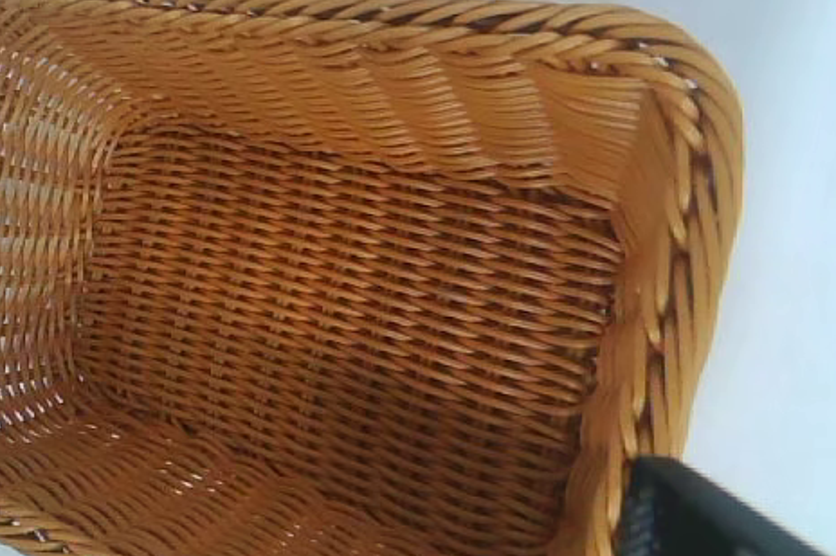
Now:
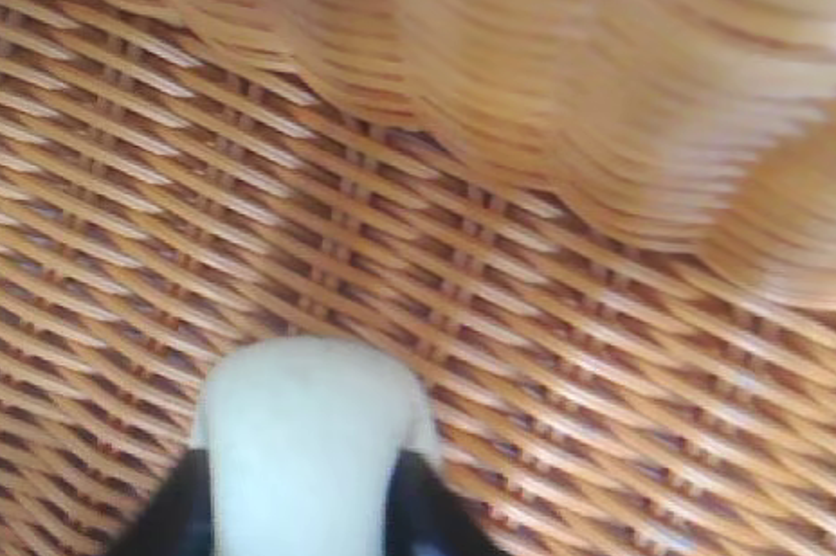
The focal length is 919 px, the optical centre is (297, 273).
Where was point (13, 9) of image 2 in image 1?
[175, 144]
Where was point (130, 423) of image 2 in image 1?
[234, 307]
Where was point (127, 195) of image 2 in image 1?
[223, 208]
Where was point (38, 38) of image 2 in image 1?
[185, 153]
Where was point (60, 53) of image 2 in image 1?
[193, 157]
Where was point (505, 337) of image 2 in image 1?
[374, 225]
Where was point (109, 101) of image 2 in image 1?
[213, 171]
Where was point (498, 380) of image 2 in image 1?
[375, 244]
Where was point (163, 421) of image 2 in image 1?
[247, 302]
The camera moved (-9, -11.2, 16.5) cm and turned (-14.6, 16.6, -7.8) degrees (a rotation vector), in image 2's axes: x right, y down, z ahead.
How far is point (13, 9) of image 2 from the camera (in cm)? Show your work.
Match in image 1: (175, 144)
Lens distortion: small
With the camera's turn undone = (175, 144) rotated by (14.6, -16.6, 7.8) degrees = (-97, -173)
Parallax in y = -173 − 9 = -182 px
Pixels from centre = -173 − 273 = -446 px
Depth = (focal length × move down − pixels from centre × move ahead) ÷ parallax = (919 × (-11.2) − (-446) × 16.5) ÷ (-182) = (-10292.8 − (-7359)) ÷ (-182) = -2933.8 ÷ (-182) = 16.1 cm
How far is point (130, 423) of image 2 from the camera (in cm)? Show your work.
Match in image 1: (234, 307)
Lens distortion: small
With the camera's turn undone = (234, 307) rotated by (14.6, -16.6, 7.8) degrees = (-41, 34)
Parallax in y = 34 − 423 = -389 px
Pixels from centre = 34 − 273 = -239 px
Depth = (focal length × move down − pixels from centre × move ahead) ÷ parallax = (919 × (-11.2) − (-239) × 16.5) ÷ (-389) = (-10292.8 − (-3943.5)) ÷ (-389) = -6349.3 ÷ (-389) = 16.3 cm
